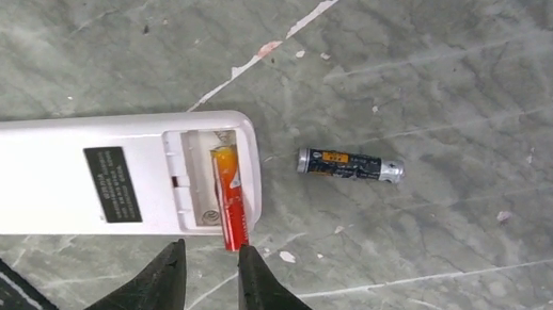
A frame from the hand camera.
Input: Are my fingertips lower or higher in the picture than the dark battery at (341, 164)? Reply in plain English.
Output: The fingertips are lower in the picture.
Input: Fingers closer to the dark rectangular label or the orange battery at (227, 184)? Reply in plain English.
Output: Nearer: the orange battery
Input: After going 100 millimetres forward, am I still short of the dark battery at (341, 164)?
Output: no
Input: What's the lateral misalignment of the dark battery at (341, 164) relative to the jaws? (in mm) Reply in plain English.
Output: Probably 51 millimetres to the right.
